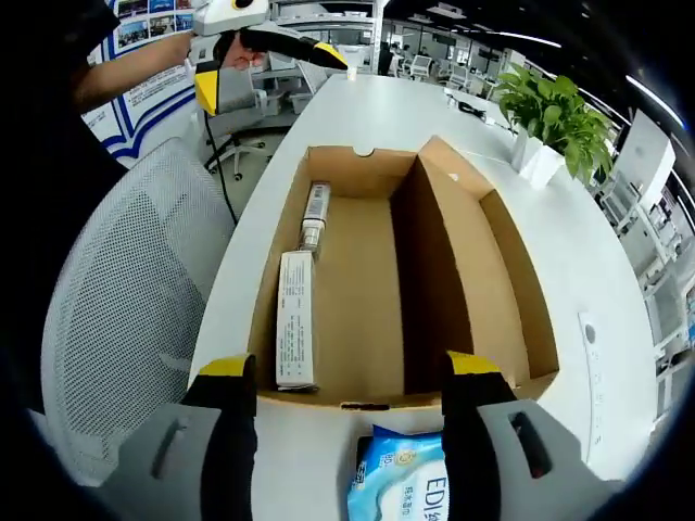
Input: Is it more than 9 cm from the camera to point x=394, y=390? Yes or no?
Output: Yes
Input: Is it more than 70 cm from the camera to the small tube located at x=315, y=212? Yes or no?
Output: No
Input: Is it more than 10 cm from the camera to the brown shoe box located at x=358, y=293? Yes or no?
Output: Yes
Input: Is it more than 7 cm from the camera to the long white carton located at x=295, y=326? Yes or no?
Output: Yes
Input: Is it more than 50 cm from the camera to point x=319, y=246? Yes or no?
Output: No
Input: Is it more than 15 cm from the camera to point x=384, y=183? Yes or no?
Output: Yes
